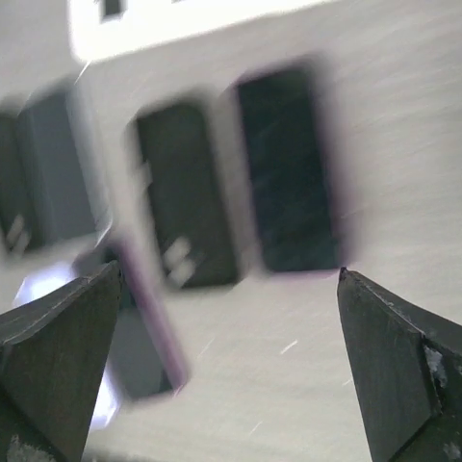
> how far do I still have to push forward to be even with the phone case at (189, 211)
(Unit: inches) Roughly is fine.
approx. 6 inches
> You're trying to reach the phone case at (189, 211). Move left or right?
left
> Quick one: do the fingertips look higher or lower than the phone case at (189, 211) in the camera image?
lower
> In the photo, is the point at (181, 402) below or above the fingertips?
below
